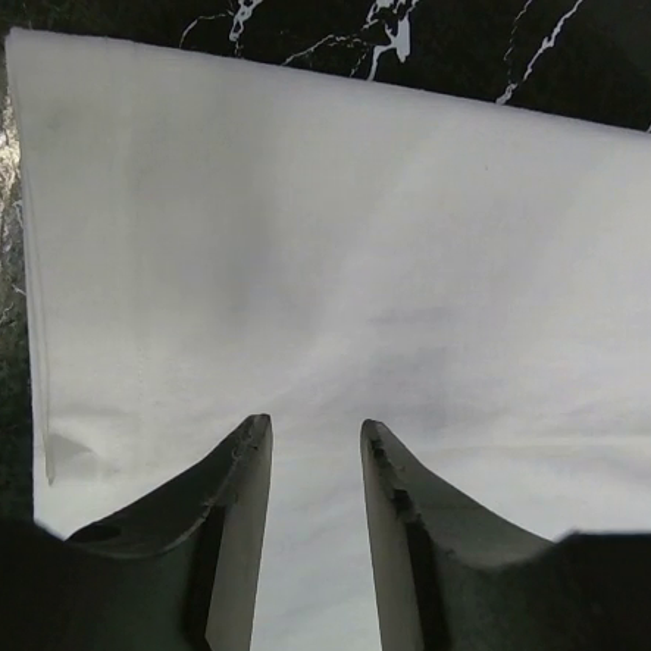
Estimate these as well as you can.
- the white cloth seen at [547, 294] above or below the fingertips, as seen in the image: above
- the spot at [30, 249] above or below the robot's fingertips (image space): above
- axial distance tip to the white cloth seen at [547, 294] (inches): 3
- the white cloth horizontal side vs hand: right
